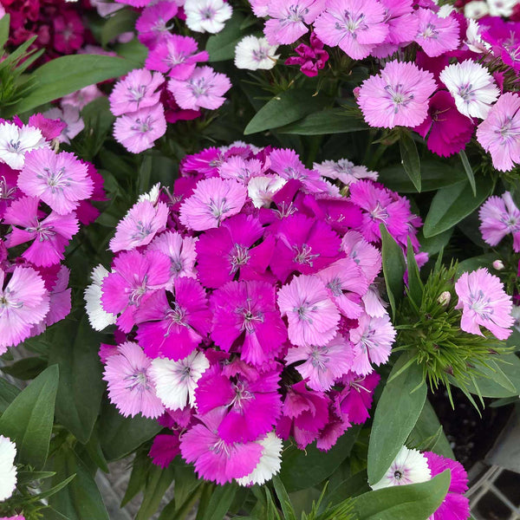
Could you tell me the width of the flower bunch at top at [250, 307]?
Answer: It's about 0.109 m across.
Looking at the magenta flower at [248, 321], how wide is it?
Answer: About 0.027 m, judging by the image.
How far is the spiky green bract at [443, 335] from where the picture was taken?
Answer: The spiky green bract at [443, 335] sits about 0.279 m away.
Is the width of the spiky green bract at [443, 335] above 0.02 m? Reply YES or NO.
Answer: YES
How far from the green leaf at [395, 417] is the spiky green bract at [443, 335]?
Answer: 0.032 m or so.
